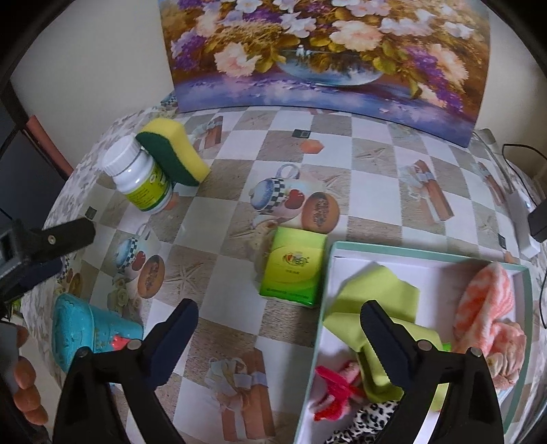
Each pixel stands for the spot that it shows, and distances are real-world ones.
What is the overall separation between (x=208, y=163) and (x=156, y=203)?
9.3 cm

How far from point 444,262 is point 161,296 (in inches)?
11.63

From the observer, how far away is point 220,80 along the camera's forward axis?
295mm

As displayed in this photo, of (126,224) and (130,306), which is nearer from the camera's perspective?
(130,306)

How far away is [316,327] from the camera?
0.17 metres

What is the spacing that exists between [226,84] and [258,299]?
36.8cm

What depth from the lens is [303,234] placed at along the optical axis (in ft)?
0.60

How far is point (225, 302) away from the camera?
0.618 ft

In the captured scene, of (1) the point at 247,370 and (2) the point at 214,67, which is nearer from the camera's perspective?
(1) the point at 247,370

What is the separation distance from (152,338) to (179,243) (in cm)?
17.1

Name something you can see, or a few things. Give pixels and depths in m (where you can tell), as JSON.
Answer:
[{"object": "white tray", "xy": [427, 253], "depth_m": 0.156}, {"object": "black adapter", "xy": [538, 222]}, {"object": "patterned tablecloth", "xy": [376, 191], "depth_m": 0.217}, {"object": "flower painting", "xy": [325, 51]}, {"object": "green tissue pack", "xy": [294, 270], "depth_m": 0.170}, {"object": "leopard-print cloth", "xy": [371, 418]}]

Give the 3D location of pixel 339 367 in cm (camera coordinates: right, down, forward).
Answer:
(5.2, 10.7, 14.8)

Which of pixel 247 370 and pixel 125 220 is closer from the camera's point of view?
pixel 247 370

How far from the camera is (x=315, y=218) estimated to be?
214mm

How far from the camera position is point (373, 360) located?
125mm

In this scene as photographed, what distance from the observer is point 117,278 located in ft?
0.70

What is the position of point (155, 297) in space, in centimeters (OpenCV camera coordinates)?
(-13.4, 6.3, 19.7)

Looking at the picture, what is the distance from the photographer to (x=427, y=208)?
0.20 metres
